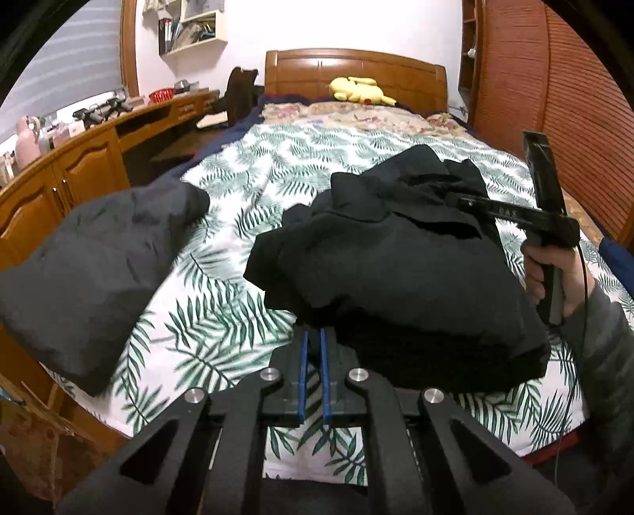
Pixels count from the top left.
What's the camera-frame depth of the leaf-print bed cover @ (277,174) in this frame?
approx. 20.6 inches
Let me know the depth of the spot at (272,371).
approx. 3.0 inches
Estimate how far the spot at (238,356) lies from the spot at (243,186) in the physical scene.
approx. 14.6 inches
